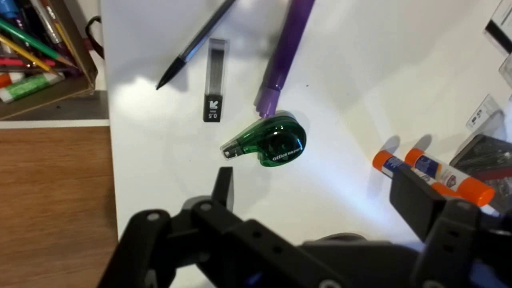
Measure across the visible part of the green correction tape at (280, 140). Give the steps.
True size ≈ 5.4 cm
Edges: (252, 123), (277, 166)
Apparent size = √((277 − 252)² + (166 − 123)²) = 50 px
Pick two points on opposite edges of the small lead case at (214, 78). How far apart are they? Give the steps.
True size ≈ 7.1 cm
Edges: (211, 122), (218, 39)
Apparent size = √((218 − 211)² + (122 − 39)²) = 83 px
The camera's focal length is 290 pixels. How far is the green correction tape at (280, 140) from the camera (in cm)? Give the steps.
Distance = focal length × true size / apparent size = 290 × 5.4 / 50 = 31.3 cm
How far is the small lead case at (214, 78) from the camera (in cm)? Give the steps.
Distance = focal length × true size / apparent size = 290 × 7.1 / 83 = 24.8 cm
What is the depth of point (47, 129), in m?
0.874
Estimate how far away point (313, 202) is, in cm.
39.0
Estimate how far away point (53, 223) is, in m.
1.005
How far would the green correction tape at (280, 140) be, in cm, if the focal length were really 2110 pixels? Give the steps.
Distance = focal length × true size / apparent size = 2110 × 5.4 / 50 = 227.9 cm
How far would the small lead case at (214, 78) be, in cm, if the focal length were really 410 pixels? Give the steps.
Distance = focal length × true size / apparent size = 410 × 7.1 / 83 = 35.1 cm
